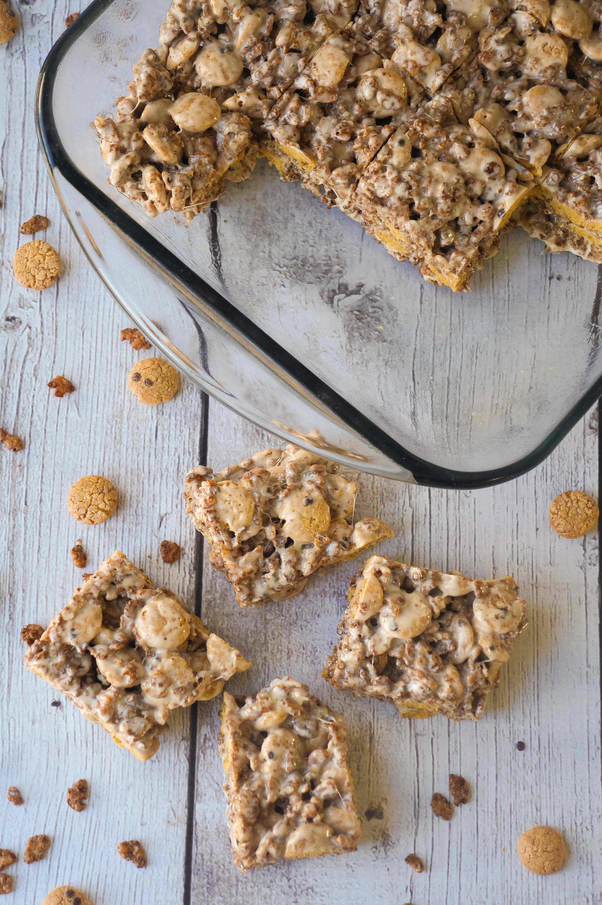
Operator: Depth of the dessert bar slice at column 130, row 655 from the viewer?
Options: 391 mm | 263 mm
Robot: 391 mm
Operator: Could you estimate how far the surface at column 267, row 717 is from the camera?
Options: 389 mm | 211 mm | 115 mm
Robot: 389 mm
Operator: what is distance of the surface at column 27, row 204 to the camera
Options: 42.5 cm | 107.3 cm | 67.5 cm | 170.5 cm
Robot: 42.5 cm
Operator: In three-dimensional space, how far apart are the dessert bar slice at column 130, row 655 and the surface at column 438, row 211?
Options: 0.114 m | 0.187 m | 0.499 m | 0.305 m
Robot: 0.187 m
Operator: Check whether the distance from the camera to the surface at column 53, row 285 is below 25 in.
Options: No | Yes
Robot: Yes
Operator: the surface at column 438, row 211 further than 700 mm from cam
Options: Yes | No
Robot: No
